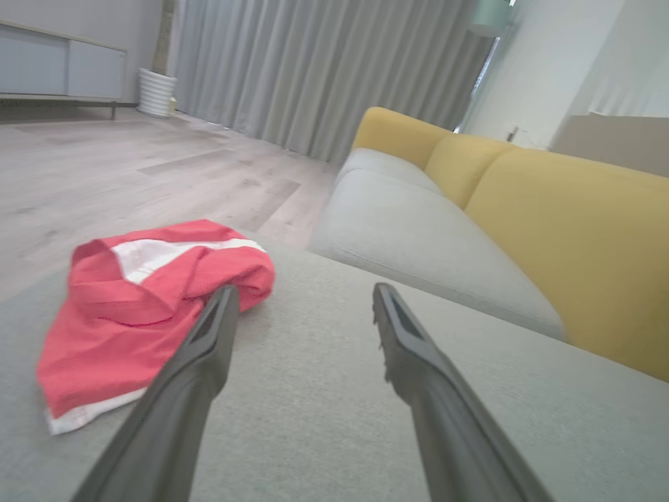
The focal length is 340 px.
- How long would a straight line from the point at (478, 28) to the point at (235, 107) be, in metres?
- about 2.43 metres
- Estimate the distance between the camera and the point at (605, 100). I need it in metres.
- about 1.68 metres
- What's the camera's distance to the point at (267, 32), in metres?
- about 3.45 metres
- Can you tell me whether the point at (59, 229) or the point at (268, 210) is closer to the camera?
- the point at (59, 229)
- From the camera, how far is the point at (238, 69), in metres?
- about 3.59 metres
- distance camera the point at (235, 107)
I need it in metres.
- about 3.73 metres
- What distance is the point at (478, 28) from the camera at, in metres?
- about 3.02 metres
- Roughly how far is the point at (59, 229) from the point at (605, 100) in the actual scene, in metres?
- about 2.32 metres
